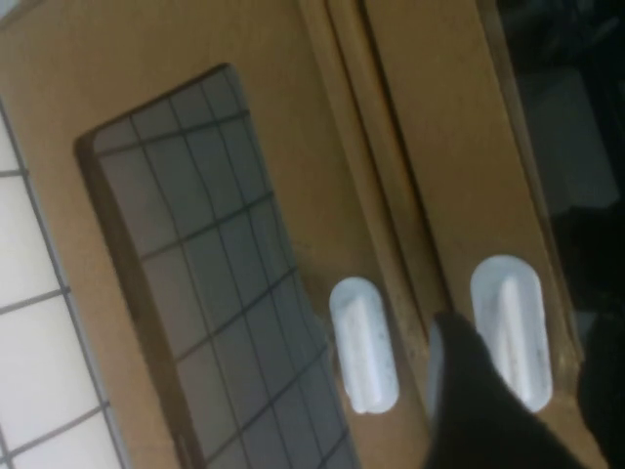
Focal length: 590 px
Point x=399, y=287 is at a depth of 0.161 metres.
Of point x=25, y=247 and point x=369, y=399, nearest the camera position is point x=369, y=399.
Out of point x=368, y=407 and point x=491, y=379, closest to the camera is point x=491, y=379.
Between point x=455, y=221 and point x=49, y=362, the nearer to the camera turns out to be point x=455, y=221.
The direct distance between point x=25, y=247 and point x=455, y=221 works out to 0.184 metres.
